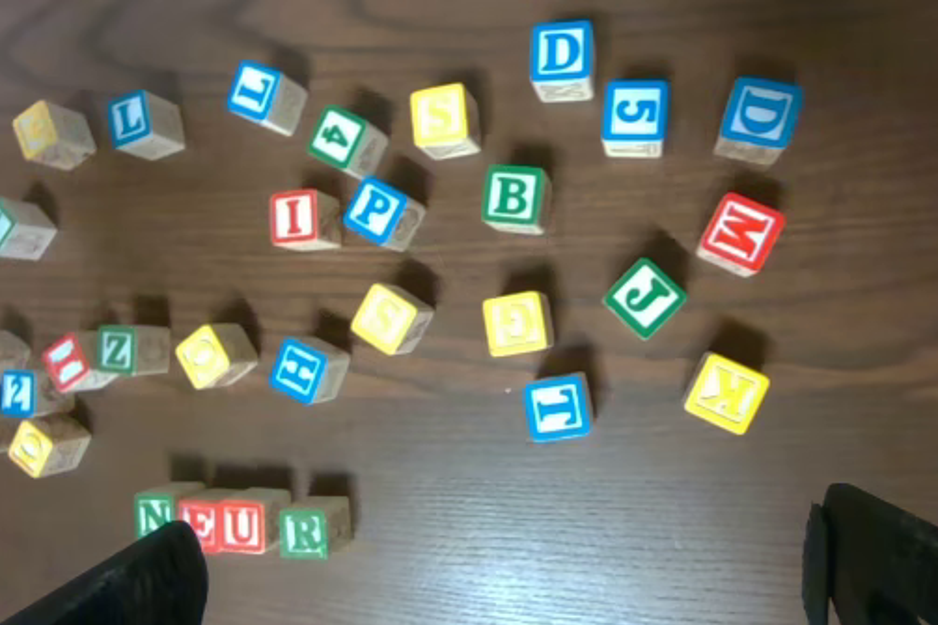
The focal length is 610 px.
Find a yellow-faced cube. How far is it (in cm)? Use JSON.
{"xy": [519, 327], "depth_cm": 31.3}
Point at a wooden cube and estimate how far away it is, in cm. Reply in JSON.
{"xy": [55, 137], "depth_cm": 39.3}
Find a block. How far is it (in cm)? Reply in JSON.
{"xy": [726, 392], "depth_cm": 28.7}
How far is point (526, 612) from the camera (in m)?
0.344
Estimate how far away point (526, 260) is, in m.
0.342
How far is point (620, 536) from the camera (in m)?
0.330
